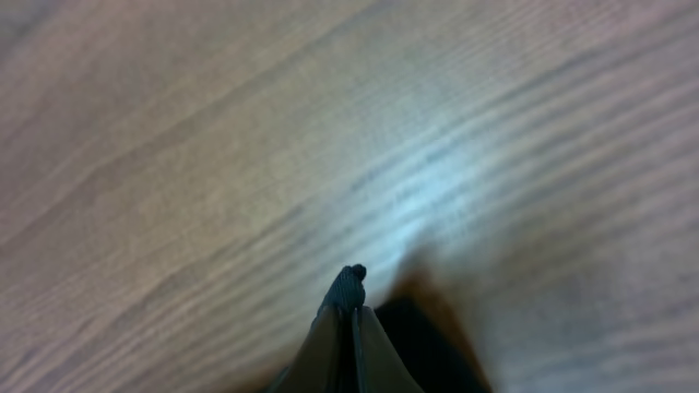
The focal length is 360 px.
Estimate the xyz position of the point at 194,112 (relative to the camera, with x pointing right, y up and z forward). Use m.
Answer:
(-0.104, 0.056, 0.241)

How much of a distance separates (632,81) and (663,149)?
0.109 ft

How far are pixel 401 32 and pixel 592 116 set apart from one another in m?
0.10

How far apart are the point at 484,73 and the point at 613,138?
6.6 cm

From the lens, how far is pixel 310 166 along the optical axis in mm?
211

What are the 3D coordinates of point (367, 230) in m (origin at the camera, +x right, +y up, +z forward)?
(0.012, -0.020, 0.198)

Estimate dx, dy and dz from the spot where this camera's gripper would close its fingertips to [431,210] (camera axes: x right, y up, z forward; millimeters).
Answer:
(45, 27, 92)

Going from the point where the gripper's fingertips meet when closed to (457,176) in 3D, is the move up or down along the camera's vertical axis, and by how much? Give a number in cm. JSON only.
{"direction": "up", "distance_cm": 4.5}

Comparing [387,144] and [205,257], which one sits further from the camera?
[205,257]

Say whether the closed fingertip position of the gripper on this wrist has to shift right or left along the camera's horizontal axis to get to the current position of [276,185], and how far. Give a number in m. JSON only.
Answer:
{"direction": "left", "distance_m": 0.042}

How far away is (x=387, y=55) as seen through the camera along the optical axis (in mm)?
198

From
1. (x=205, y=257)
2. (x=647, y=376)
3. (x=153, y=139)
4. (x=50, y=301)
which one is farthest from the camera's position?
(x=50, y=301)

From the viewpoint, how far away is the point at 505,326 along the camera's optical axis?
0.17 metres

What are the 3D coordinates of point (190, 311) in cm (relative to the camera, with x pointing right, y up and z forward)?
(-10.4, -7.8, 23.5)

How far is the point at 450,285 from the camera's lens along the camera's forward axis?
18.2cm

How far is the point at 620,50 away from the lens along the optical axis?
6.37 inches

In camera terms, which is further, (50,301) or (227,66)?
(50,301)

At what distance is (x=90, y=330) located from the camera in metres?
0.27

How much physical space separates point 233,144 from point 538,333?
20.2 centimetres

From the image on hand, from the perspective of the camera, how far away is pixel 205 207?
0.770 ft

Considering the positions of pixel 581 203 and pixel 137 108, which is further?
pixel 137 108

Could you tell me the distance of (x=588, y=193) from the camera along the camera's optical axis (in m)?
0.16

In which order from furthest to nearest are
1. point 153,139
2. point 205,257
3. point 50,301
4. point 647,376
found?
point 50,301
point 153,139
point 205,257
point 647,376

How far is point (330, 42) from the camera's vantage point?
0.21 metres

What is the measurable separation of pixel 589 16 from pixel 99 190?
13.01 inches

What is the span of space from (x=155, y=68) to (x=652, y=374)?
337 mm

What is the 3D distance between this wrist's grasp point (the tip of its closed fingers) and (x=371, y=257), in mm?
102
